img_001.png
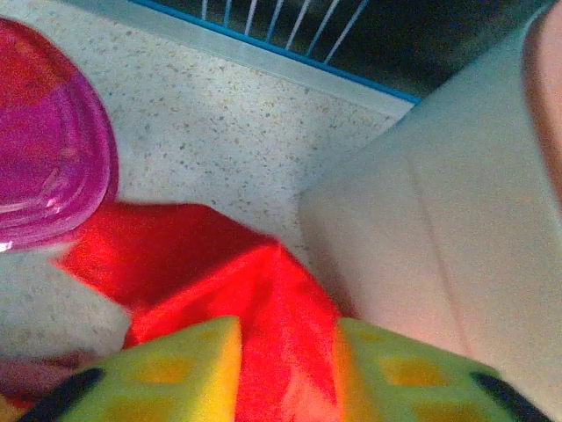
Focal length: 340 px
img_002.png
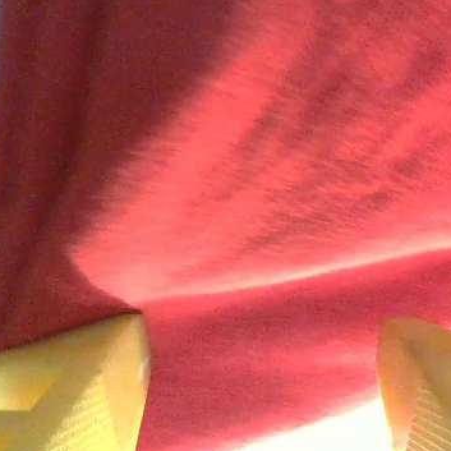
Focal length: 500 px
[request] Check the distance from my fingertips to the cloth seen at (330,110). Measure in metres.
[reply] The cloth seen at (330,110) is 0.045 m away.
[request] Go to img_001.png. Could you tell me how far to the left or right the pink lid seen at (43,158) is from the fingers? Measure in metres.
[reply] 0.098 m left or so.
